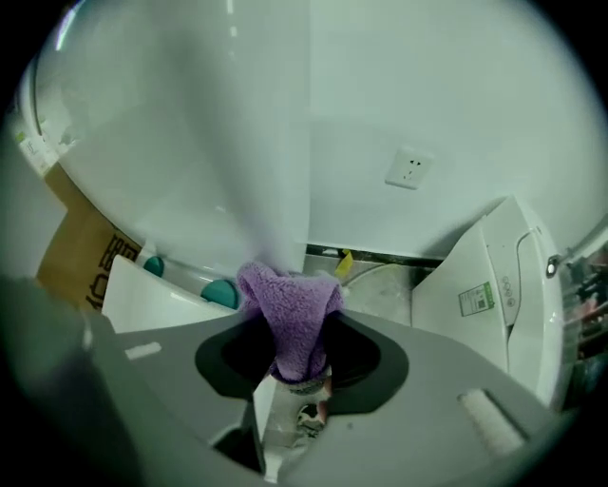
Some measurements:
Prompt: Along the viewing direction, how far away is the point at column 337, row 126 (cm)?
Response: 21.2 cm or so.

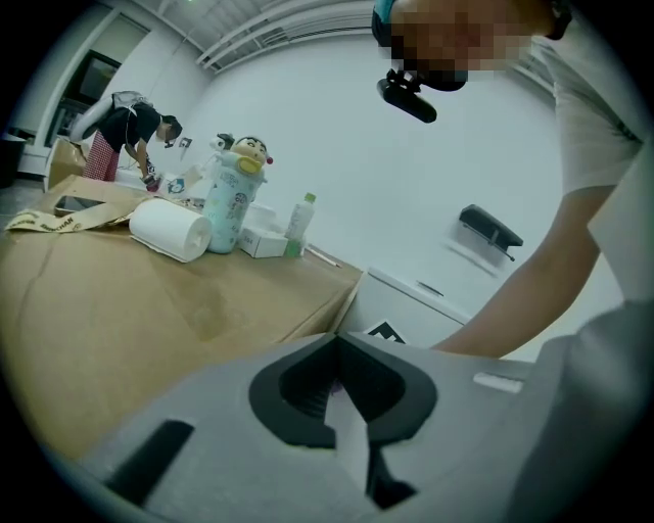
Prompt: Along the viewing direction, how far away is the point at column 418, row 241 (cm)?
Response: 59.6 cm or so.

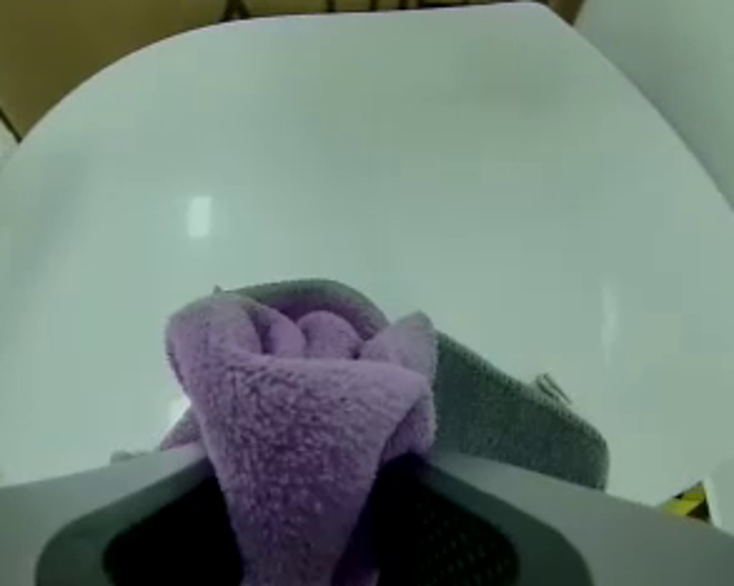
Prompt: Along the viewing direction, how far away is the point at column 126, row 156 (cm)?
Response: 19.3 cm or so.

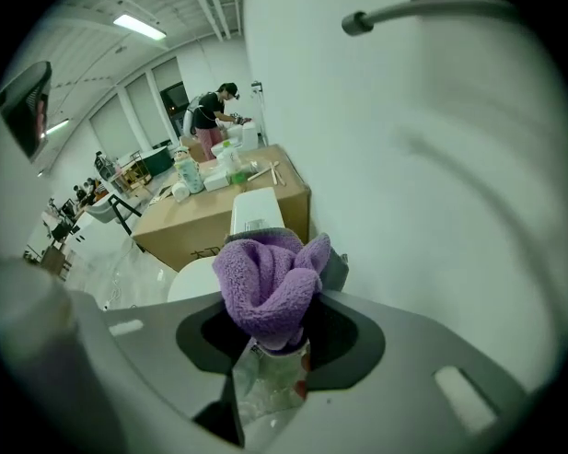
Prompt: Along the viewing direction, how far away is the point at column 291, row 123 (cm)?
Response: 46.7 cm or so.

